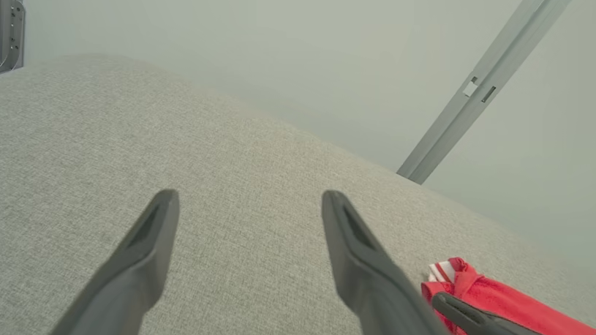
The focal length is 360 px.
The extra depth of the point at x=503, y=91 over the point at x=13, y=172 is four hundred eighty-two millimetres.
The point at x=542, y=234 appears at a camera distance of eight hundred twenty-two millimetres.
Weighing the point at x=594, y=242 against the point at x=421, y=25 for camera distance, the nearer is the point at x=421, y=25.
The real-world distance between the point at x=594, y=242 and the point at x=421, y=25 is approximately five hundred ninety-two millimetres.
